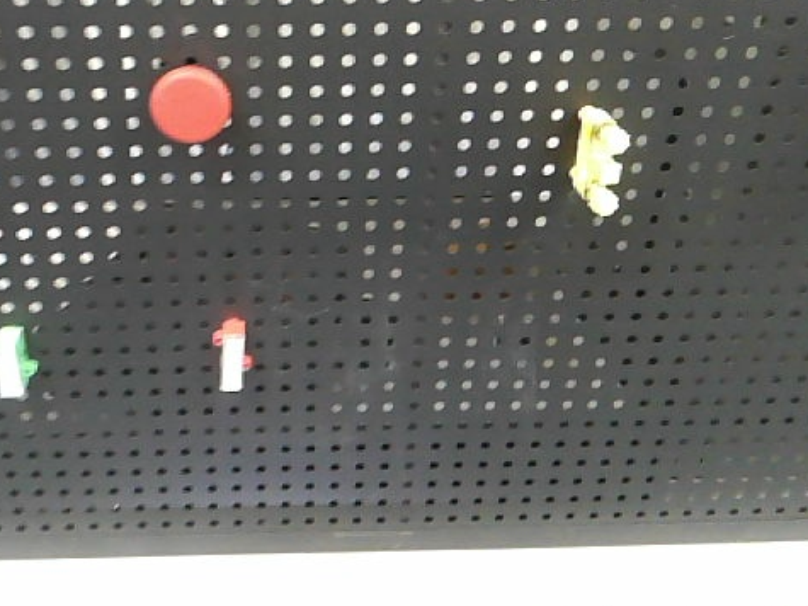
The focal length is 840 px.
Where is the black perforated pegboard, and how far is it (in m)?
(114, 186), 0.446 m
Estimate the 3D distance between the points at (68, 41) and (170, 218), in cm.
10.7
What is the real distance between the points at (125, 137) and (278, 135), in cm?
7.9
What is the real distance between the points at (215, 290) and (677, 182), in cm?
26.4
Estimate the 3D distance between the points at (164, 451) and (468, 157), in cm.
26.3
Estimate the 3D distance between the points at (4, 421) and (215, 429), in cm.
13.0
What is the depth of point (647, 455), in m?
0.542
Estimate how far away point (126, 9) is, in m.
0.404
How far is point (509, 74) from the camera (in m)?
0.427
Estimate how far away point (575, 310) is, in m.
0.492
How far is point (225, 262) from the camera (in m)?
0.472
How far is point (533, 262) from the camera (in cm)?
47.7
